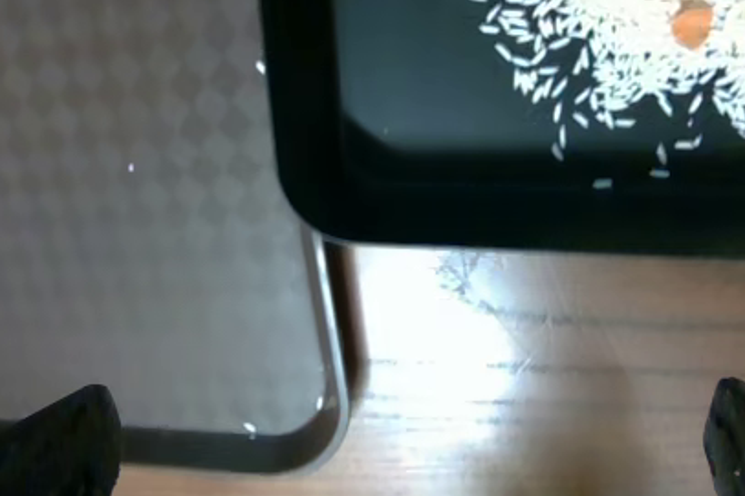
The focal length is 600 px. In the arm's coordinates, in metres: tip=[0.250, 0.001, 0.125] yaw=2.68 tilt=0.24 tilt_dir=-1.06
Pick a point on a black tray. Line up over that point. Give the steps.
Black tray: at (416, 161)
Going straight down, the gripper lands at: (471, 219)
Gap right in the picture: about -0.022 m
Gap up in the picture: about 0.016 m
Picture right, in the arm's axes = (cos(yaw), sin(yaw)) = (cos(2.68), sin(2.68)) = (-0.895, 0.445)
Picture up, in the arm's axes = (-sin(yaw), cos(yaw)) = (-0.445, -0.895)
Move = gap right * picture right + gap up * picture up = -0.022 * (-0.895, 0.445) + 0.016 * (-0.445, -0.895) = (0.013, -0.024) m
New position = tip + move = (0.250, 0.001) + (0.013, -0.024) = (0.263, -0.023) m
Distance to move = sqrt(0.013^2 + (-0.024)^2) = 0.027 m
Lined up before the move (within 0.02 m)? 0.027 >= 0.02, so no
